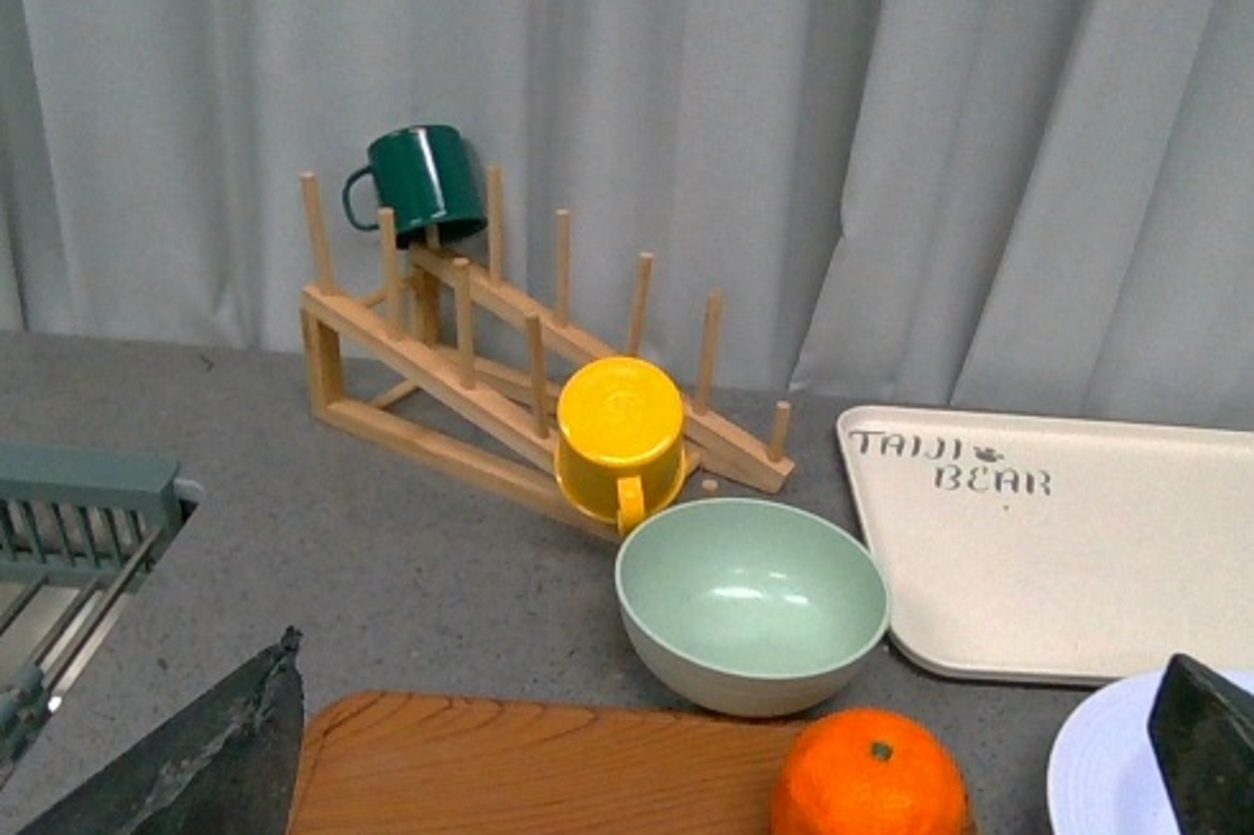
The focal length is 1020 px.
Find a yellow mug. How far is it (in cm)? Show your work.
Pixel: (616, 468)
Edge pixels: (619, 356), (619, 529)
Span in pixels = 529 − 356 = 173 px
True span ≈ 9.3 cm
Depth = focal length × true span ÷ span in pixels = 1020 × 9.3 ÷ 173 = 54.8 cm
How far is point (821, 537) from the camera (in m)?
0.549
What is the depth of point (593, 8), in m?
0.663
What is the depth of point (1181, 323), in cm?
74.5
